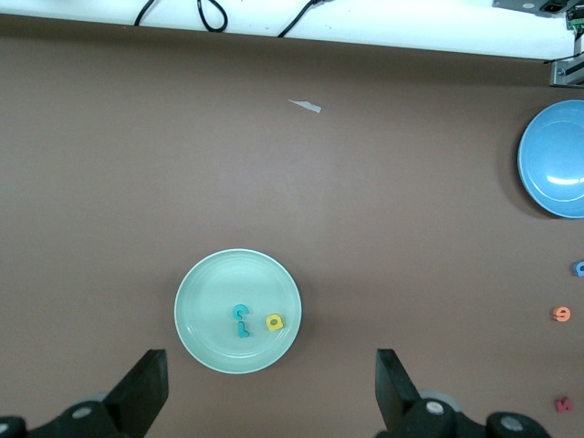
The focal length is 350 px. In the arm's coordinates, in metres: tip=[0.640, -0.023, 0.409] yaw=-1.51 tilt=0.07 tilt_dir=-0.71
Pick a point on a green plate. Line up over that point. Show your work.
Green plate: pixel (230, 278)
Where the gripper would land: (276, 251)
Offset right in the picture ~ -0.076 m
Offset up in the picture ~ -0.042 m
Picture right, in the arm's axes = (cos(yaw), sin(yaw)) = (cos(-1.51), sin(-1.51)) = (0.061, -0.998)
Picture up, in the arm's axes = (-sin(yaw), cos(yaw)) = (0.998, 0.061)
Move = offset right * picture right + offset up * picture up = -0.076 * (0.061, -0.998) + (-0.042) * (0.998, 0.061) = (-0.047, 0.073) m
Target = tip + move = (0.640, -0.023) + (-0.047, 0.073) = (0.593, 0.050) m
Distance to move = sqrt((-0.047)**2 + 0.073**2) = 0.087 m
Already lined up (within 0.02 m)? 0.087 >= 0.02, so no
